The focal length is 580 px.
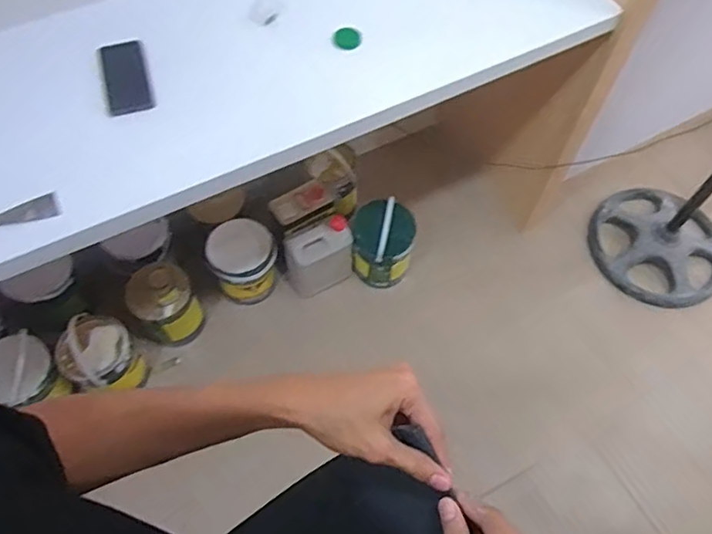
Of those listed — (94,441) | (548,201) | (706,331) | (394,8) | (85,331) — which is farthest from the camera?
(548,201)

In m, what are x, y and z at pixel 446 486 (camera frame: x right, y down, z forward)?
(0.067, 0.164, 0.434)

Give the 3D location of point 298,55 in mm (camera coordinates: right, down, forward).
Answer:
(-110, -406, 1123)

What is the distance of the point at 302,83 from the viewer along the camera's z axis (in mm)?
1157

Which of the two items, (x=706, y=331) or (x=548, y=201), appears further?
(x=548, y=201)

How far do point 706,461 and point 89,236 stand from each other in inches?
56.56

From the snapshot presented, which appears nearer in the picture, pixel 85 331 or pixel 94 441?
pixel 94 441

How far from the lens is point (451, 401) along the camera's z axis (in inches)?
64.86

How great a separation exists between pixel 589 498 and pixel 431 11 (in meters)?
1.211

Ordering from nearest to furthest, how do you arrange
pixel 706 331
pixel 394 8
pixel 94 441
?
pixel 94 441 < pixel 394 8 < pixel 706 331

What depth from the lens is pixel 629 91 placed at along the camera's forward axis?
159.7 centimetres

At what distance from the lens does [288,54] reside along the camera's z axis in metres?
1.117

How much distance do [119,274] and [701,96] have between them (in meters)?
1.587

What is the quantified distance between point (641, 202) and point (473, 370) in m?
0.727

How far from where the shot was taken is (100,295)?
4.781ft

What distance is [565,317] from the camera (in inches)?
63.91

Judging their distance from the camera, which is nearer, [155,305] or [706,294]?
[155,305]

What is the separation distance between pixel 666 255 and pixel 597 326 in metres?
0.307

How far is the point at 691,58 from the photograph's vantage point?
4.877 ft

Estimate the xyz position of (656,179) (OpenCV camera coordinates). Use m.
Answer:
(0.898, -0.262, 1.741)

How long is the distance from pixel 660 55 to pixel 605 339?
75.5 cm

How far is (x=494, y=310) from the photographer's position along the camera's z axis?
167.4cm

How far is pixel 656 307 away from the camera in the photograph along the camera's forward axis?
1590 mm
